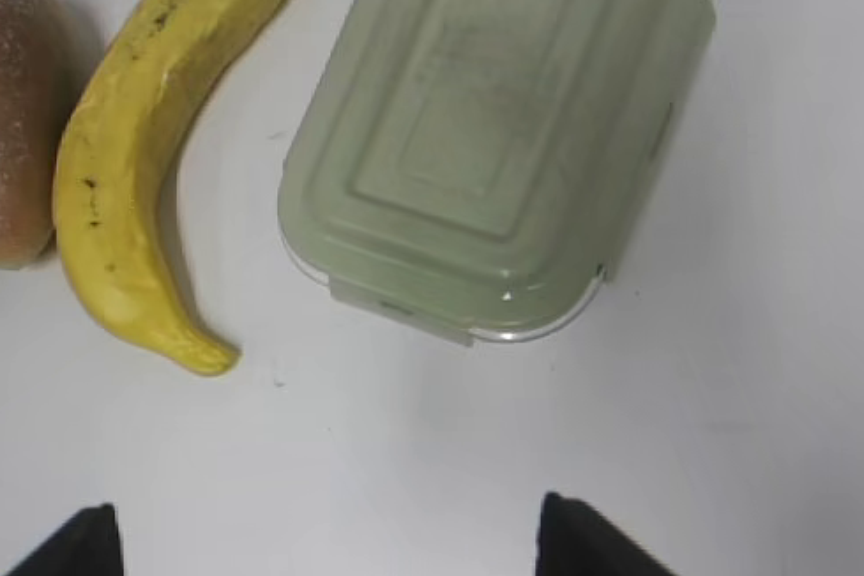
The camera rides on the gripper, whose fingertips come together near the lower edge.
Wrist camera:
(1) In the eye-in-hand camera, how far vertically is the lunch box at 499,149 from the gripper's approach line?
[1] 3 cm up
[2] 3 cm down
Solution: [1] 3 cm up
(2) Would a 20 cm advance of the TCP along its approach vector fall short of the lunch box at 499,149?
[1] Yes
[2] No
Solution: [2] No
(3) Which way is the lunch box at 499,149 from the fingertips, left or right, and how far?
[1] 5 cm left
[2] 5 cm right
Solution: [2] 5 cm right
